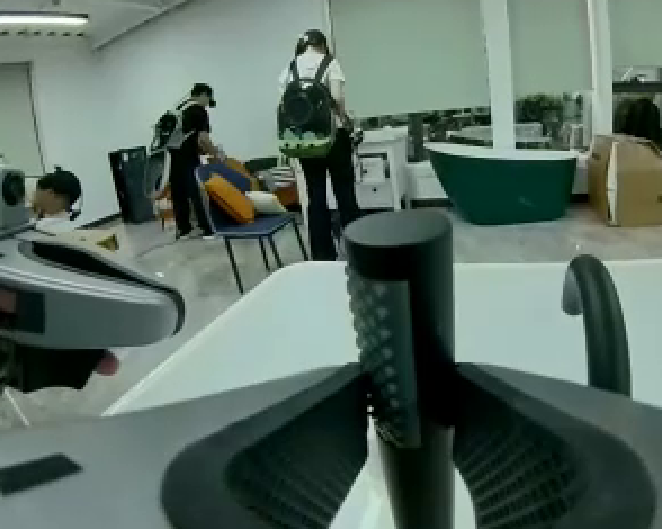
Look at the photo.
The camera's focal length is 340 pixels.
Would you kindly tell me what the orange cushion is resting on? The orange cushion is resting on a chair with a dark blue seat and thin metal legs.
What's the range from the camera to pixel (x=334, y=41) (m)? approximately 2.85 m
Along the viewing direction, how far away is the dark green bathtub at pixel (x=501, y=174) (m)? approximately 2.13 m
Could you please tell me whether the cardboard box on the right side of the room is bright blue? No, it's brown.
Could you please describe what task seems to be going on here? People wearing backpacks seem to be working at separate spots in a room, while a gripper is held over a white surface, though the exact task isn't clear.
